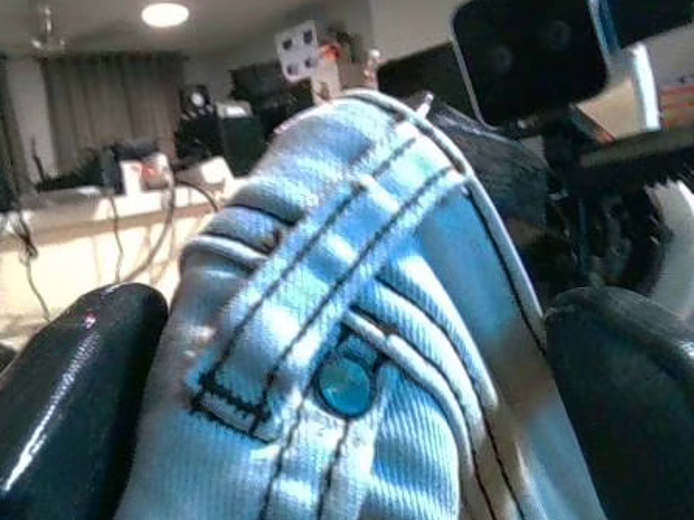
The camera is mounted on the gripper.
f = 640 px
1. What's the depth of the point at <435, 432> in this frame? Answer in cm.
Somewhere near 8.4 cm.
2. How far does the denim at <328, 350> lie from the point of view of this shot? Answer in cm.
Depth: 8.0 cm.
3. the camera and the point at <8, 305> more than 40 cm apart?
yep
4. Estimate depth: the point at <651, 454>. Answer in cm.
Maybe 7.5 cm.
